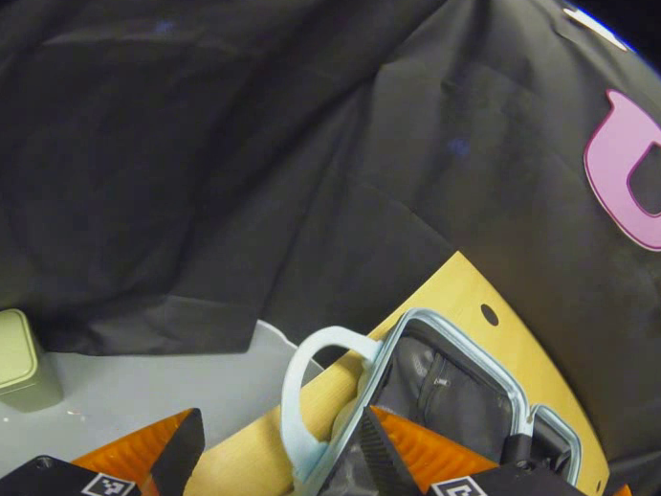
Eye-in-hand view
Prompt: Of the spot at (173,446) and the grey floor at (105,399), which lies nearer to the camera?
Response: Of the spot at (173,446) and the grey floor at (105,399), the camera is closer to the spot at (173,446).

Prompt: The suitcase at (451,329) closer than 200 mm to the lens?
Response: nope

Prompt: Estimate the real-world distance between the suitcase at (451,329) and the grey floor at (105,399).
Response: A straight line from the suitcase at (451,329) to the grey floor at (105,399) would be 916 mm long.

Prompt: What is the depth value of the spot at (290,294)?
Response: The distance between the lens and the spot at (290,294) is 973 mm.

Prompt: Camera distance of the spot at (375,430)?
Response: The spot at (375,430) sits 106 mm from the camera.

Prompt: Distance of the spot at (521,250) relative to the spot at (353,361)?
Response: Straight-line distance, the spot at (353,361) to the spot at (521,250): 524 mm.

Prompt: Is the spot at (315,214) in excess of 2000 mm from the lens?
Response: nope

